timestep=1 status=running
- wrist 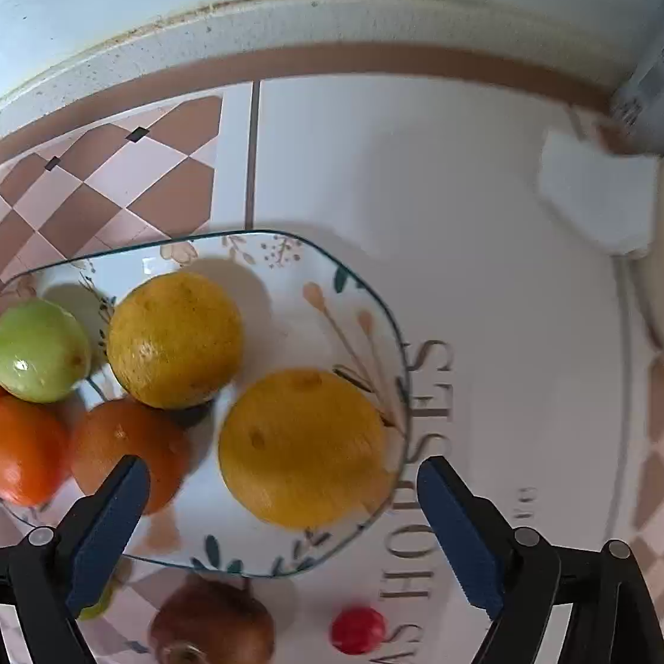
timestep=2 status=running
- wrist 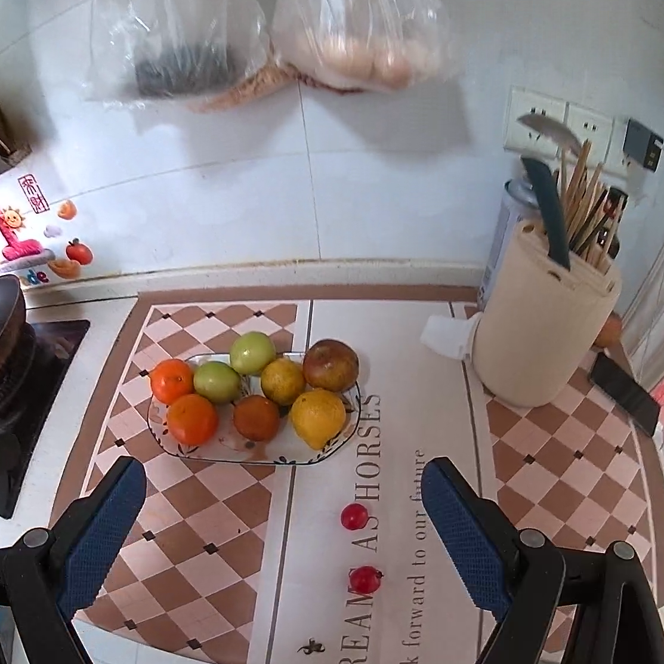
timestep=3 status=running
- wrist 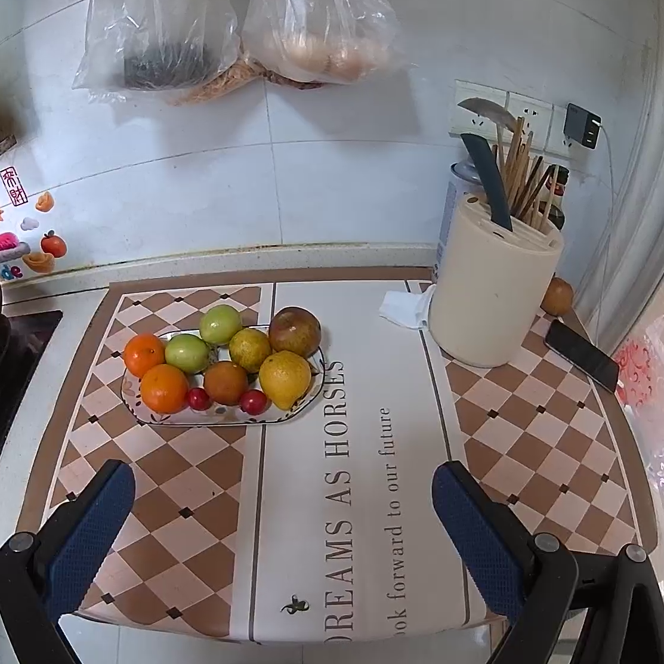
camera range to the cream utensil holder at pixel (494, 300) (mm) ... 387
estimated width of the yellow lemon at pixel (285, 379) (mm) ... 61
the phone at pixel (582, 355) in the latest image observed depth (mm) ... 453
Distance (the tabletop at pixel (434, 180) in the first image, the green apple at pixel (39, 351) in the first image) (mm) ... 219
